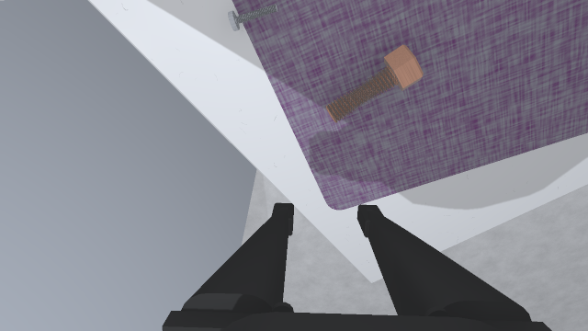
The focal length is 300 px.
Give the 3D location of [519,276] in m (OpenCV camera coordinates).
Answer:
(0.952, 0.467, 1.271)

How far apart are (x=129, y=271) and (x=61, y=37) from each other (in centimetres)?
43.3

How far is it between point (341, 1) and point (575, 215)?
137.1 cm

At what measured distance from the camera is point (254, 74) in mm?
222

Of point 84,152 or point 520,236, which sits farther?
point 520,236

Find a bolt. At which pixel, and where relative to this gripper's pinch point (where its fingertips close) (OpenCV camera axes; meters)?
(393, 74), offset (0.051, -0.086, 0.044)

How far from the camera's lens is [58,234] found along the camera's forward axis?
0.354 metres

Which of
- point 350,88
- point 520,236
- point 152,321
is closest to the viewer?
point 350,88

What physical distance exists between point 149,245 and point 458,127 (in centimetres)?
43.0

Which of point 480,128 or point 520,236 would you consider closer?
point 480,128

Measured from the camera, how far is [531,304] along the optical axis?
137.3 cm

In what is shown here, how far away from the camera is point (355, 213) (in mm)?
292

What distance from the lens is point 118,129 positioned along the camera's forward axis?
0.521 metres

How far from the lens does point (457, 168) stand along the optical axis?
265mm

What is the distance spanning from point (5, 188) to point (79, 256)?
107 mm

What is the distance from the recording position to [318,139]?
0.250 meters

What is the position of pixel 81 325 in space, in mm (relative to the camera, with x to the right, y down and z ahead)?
(-229, 173, 324)

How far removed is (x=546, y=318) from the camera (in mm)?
1428
